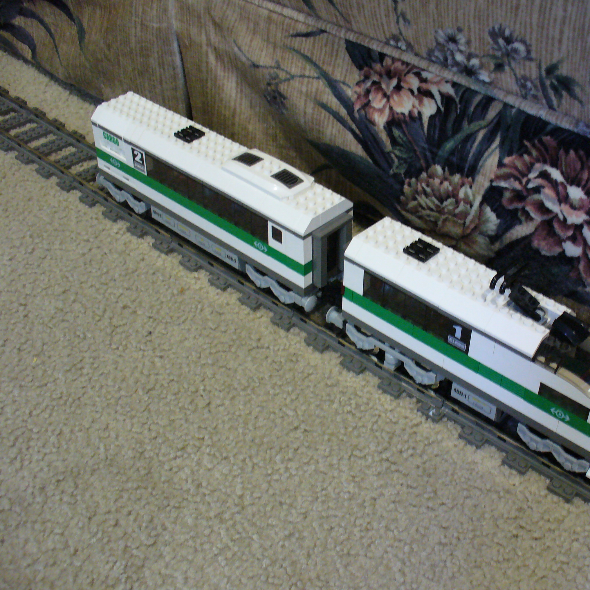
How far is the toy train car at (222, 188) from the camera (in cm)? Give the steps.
Edges: (92, 115), (343, 267)
Actual size ≈ 21.4 cm
Size in the image = √((343 - 92)² + (267 - 115)²) = 293 px
Focal length ≈ 870 px
Depth = focal length · actual size / size in the image = 870 · 21.4 / 293 = 63.5 cm
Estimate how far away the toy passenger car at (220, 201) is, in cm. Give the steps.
Edges: (92, 113), (343, 268)
Actual size ≈ 21.5 cm
Size in the image = √((343 - 92)² + (268 - 113)²) = 295 px
Depth = focal length · actual size / size in the image = 870 · 21.5 / 295 = 63.4 cm
